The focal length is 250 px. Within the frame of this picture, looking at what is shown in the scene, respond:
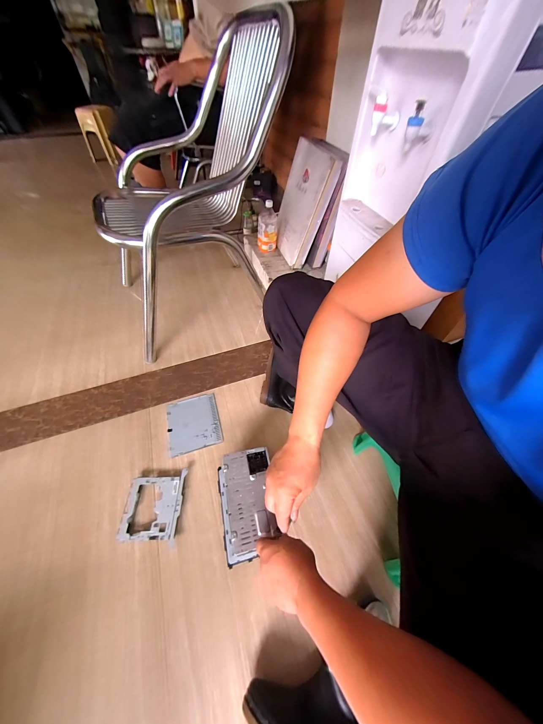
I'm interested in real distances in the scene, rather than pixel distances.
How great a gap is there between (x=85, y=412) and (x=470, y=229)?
104.5 cm

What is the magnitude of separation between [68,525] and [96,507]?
6.7 cm

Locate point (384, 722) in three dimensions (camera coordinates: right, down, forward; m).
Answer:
(0.086, 0.274, 0.187)

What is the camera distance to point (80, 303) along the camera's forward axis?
3.672 feet

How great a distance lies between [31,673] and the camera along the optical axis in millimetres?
505

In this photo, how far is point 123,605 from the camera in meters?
0.554

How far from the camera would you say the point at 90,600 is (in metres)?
0.561

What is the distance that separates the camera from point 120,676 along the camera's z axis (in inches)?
19.15

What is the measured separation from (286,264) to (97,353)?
90.7 centimetres

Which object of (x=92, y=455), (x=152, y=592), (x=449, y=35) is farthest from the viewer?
(x=92, y=455)

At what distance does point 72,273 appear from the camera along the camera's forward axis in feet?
3.743

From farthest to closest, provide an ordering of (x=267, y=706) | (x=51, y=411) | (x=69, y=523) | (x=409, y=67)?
(x=51, y=411) > (x=69, y=523) > (x=409, y=67) > (x=267, y=706)

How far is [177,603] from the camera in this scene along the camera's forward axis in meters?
0.551

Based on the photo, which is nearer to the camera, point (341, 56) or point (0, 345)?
point (341, 56)

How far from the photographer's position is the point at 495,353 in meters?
0.226

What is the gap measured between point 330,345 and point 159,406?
683 mm

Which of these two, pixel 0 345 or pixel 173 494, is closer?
pixel 173 494

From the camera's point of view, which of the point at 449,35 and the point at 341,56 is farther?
the point at 341,56

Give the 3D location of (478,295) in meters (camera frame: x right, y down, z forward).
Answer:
(0.190, -0.061, 0.226)

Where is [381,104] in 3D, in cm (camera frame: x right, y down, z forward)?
(21.4, -50.2, 48.0)

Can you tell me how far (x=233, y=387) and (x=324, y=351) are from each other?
0.564 metres

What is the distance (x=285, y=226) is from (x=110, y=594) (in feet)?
4.619

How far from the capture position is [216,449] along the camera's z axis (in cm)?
74.4
